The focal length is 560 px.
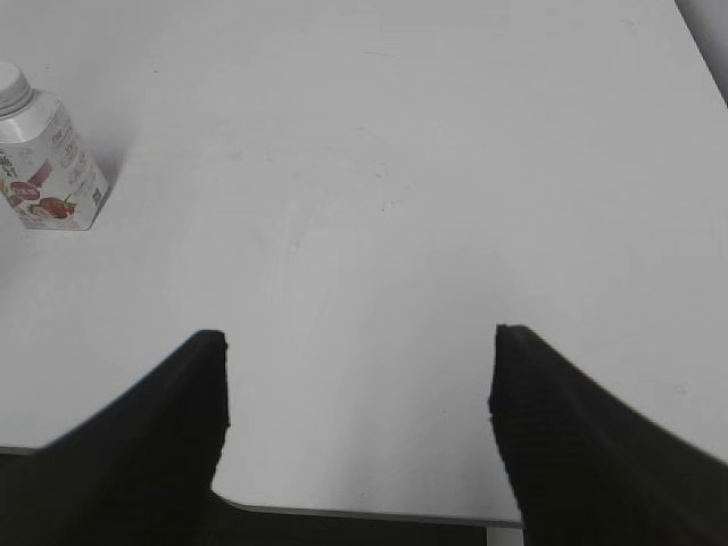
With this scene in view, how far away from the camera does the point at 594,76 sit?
54.1 centimetres

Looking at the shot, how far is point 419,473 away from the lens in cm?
32.8

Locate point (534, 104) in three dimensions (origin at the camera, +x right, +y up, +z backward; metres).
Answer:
(0.155, 0.137, -0.519)

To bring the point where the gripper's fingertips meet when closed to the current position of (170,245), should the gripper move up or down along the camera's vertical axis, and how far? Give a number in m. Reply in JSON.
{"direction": "up", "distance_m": 0.031}

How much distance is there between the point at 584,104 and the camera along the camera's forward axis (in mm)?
518

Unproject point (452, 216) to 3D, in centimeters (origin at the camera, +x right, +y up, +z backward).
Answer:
(6.8, 2.8, -44.3)

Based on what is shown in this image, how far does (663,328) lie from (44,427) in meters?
0.406

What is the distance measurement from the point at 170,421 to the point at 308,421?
27.0 cm

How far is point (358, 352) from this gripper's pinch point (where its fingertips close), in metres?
0.257

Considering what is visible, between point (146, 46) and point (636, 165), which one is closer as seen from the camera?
point (636, 165)

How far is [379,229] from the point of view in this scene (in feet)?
1.432

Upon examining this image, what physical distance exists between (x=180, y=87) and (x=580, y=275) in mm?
405

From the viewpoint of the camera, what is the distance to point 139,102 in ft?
1.750

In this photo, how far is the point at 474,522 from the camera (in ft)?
1.034

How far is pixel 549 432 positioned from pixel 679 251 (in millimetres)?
386

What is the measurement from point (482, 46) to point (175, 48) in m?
0.317

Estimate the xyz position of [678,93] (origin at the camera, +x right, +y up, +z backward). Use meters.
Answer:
(0.290, 0.147, -0.523)

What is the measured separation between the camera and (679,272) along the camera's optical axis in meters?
0.407

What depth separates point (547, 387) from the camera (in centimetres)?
9.2

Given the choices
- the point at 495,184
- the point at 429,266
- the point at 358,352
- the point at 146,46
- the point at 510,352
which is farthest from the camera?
the point at 146,46

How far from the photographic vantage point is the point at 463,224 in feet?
1.437

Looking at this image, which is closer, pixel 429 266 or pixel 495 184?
pixel 429 266

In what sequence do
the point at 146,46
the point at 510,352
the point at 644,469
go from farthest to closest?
the point at 146,46 > the point at 510,352 > the point at 644,469

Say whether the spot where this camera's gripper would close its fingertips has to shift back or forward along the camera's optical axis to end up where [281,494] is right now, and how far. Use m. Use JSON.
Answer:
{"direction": "forward", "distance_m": 0.201}

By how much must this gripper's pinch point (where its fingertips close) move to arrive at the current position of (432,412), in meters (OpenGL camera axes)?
(0.043, -0.074, -0.228)
